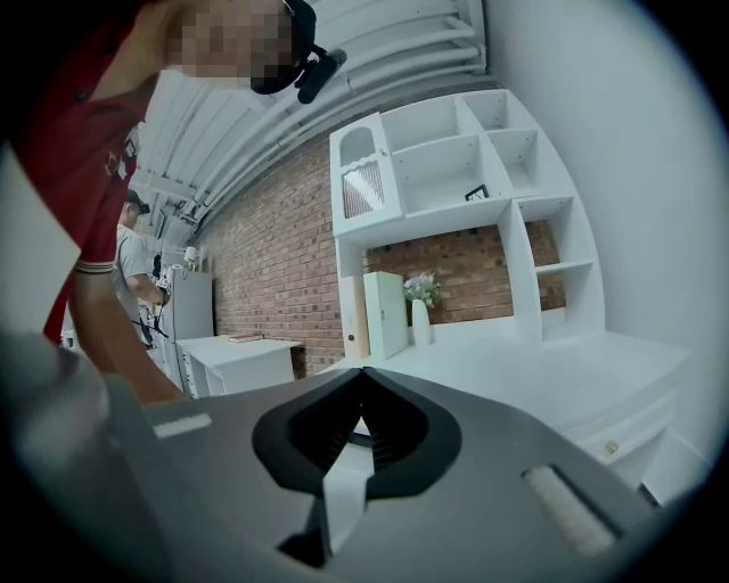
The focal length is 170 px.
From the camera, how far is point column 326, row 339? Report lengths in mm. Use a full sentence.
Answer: The distance between the lens and point column 326, row 339 is 1108 millimeters.
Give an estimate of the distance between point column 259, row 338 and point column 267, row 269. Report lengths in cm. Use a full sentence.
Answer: The actual distance between point column 259, row 338 and point column 267, row 269 is close to 61.8 centimeters.
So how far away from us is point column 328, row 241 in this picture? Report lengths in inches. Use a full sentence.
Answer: Relative to the camera, point column 328, row 241 sits at a depth of 45.1 inches.
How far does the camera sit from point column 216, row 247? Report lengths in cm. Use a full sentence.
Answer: From the lens, point column 216, row 247 is about 198.0 centimeters away.
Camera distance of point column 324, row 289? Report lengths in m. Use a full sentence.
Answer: Along the camera's viewing axis, point column 324, row 289 is 1.136 meters out.
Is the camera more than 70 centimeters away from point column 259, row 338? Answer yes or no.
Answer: Yes.
